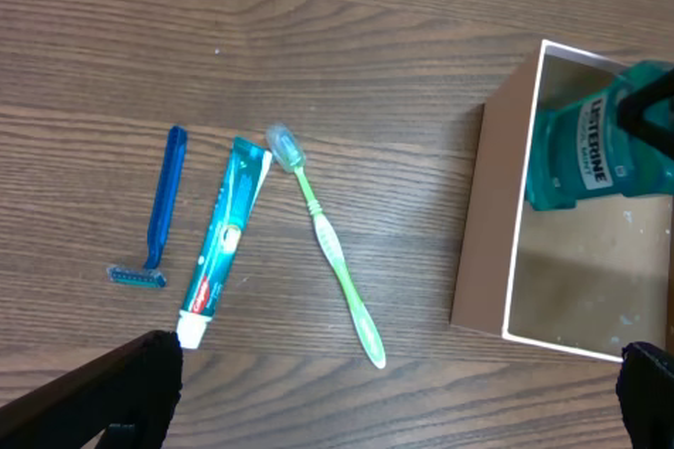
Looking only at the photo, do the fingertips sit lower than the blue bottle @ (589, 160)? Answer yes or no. Yes.
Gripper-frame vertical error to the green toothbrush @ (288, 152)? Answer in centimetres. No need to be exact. Down 4 centimetres.
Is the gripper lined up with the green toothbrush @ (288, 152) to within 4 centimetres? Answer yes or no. No.
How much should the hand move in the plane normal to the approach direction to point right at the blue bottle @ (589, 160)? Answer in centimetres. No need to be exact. Right 12 centimetres / down 3 centimetres.
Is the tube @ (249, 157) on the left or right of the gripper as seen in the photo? Left.
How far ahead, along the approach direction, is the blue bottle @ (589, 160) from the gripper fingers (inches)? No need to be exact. ~8 inches.
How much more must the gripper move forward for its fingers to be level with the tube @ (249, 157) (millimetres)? ~235 millimetres.
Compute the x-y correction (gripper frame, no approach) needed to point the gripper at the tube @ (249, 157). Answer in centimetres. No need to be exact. Left 11 centimetres / down 5 centimetres.
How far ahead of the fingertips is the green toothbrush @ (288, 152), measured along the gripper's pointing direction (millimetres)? ~236 millimetres.
